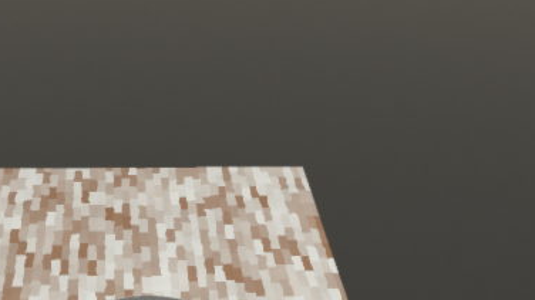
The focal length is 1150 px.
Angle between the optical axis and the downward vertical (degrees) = 65
